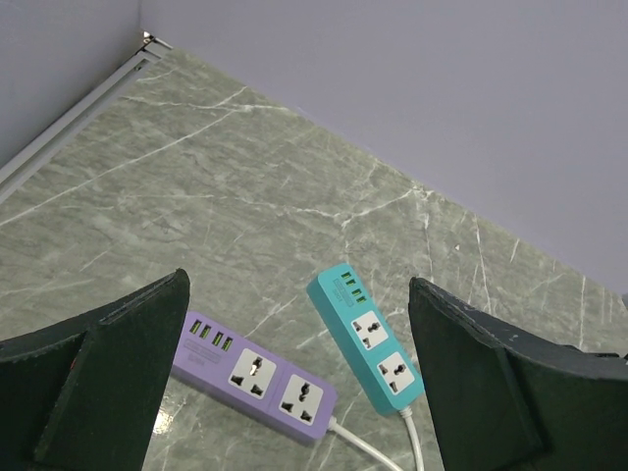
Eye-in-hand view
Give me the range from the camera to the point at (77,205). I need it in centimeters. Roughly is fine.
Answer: From the lens, the point at (77,205) is about 38 centimeters away.
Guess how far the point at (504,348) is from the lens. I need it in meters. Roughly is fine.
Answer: Relative to the camera, the point at (504,348) sits at a depth of 0.08 meters.
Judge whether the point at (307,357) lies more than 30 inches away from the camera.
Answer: no
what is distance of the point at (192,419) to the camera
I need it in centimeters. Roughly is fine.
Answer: The point at (192,419) is at a depth of 32 centimeters.
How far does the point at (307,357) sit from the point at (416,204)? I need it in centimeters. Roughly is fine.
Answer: The vector from the point at (416,204) to the point at (307,357) has a length of 31 centimeters.
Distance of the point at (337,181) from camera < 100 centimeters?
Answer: yes
